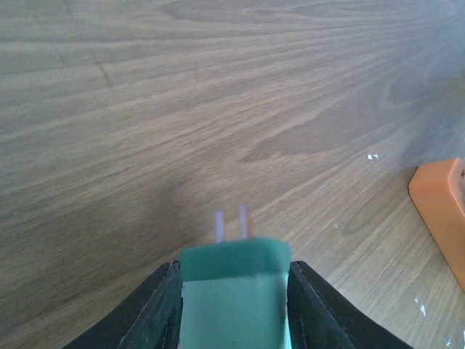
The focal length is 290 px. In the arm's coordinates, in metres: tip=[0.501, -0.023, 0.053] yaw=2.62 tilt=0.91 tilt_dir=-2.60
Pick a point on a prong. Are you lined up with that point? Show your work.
Prong: at (220, 225)
Where the gripper would land if lowered straight down: (233, 279)
Gap right in the picture ≈ 0.016 m (measured parallel to the ground, though from here the point appears left of the landing spot)
Gap up in the picture ≈ 0.024 m
Picture right, in the arm's axes = (cos(yaw), sin(yaw)) = (cos(2.62), sin(2.62)) = (-0.867, 0.498)
Picture up, in the arm's axes = (-sin(yaw), cos(yaw)) = (-0.498, -0.867)
Move = gap right × picture right + gap up × picture up = 0.016 × (-0.867, 0.498) + 0.024 × (-0.498, -0.867) = (-0.026, -0.013) m
New position = tip + move = (0.501, -0.023) + (-0.026, -0.013) = (0.475, -0.036) m
Distance to move = √((-0.026)² + (-0.013)²) = 0.029 m
Lined up (within 0.02 m)? 0.029 ≥ 0.02, so no
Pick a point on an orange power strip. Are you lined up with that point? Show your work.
Orange power strip: at (437, 187)
Where the gripper would land if lowered straight down: (233, 279)
Gap right in the picture ≈ 0.206 m
Gap up in the picture ≈ 0.065 m
Picture right, in the arm's axes = (cos(yaw), sin(yaw)) = (cos(2.62), sin(2.62)) = (-0.867, 0.498)
Picture up, in the arm's axes = (-sin(yaw), cos(yaw)) = (-0.498, -0.867)
Move = gap right × picture right + gap up × picture up = 0.206 × (-0.867, 0.498) + 0.065 × (-0.498, -0.867) = (-0.211, 0.046) m
New position = tip + move = (0.501, -0.023) + (-0.211, 0.046) = (0.290, 0.023) m
Distance to move = √((-0.211)² + 0.046²) = 0.216 m
Lined up (within 0.02 m)? 0.216 ≥ 0.02, so no
